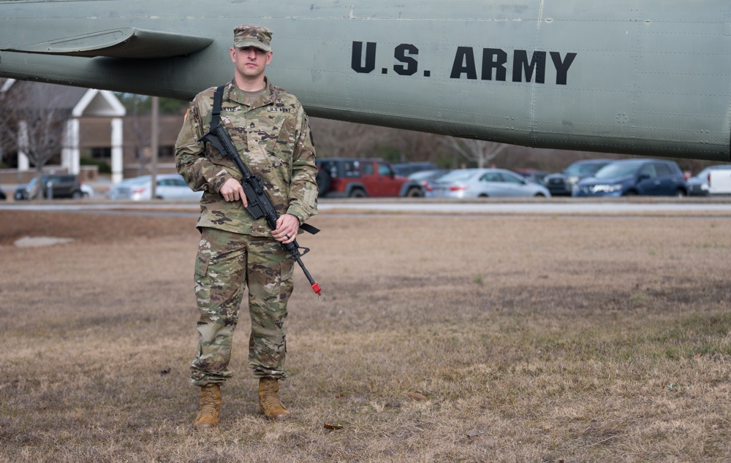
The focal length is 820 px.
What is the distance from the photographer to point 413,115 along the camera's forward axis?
7035mm

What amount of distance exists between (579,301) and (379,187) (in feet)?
73.6

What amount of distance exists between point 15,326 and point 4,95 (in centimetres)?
1262

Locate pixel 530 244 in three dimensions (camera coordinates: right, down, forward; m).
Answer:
(3.06, 0.24, 15.21)

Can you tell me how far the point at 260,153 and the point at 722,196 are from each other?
27.1 metres

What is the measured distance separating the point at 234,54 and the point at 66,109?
4572 centimetres

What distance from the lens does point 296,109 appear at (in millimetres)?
5062

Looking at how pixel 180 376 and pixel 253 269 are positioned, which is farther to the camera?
pixel 180 376

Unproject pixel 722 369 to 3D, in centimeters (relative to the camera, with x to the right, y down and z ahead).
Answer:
(227, 88, 520)

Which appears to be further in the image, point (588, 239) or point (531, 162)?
point (531, 162)

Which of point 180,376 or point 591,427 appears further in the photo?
point 180,376

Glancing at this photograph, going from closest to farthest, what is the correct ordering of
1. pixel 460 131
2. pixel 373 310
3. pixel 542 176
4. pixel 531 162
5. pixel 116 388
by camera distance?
pixel 116 388
pixel 460 131
pixel 373 310
pixel 542 176
pixel 531 162

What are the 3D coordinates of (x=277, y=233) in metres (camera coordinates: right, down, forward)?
(-0.52, 0.01, 4.84)

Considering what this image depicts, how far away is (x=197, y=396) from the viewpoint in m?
5.66

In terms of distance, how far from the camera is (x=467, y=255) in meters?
14.1

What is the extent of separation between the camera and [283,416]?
16.4 ft

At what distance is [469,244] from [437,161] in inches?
1686

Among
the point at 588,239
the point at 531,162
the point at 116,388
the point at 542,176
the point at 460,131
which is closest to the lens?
the point at 116,388

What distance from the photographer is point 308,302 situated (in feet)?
32.5

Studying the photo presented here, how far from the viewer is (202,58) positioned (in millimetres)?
7277

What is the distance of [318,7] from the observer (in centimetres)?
716

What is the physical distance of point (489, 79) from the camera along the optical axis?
6.84 metres

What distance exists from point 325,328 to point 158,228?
12.8 meters
